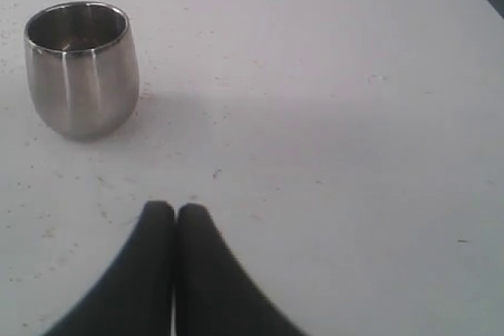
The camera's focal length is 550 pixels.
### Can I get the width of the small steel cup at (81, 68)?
Roughly 0.075 meters.

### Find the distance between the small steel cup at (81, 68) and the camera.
It's roughly 0.350 meters from the lens.

